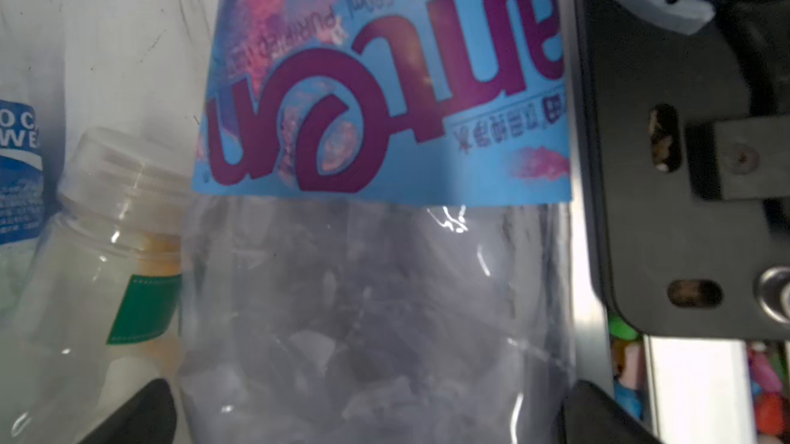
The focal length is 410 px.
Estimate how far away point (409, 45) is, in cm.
8.0
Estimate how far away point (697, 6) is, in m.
0.09
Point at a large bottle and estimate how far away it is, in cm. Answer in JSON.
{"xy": [338, 169], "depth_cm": 8.3}
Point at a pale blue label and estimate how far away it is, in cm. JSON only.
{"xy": [386, 76], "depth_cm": 8.1}
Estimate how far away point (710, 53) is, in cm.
9.4
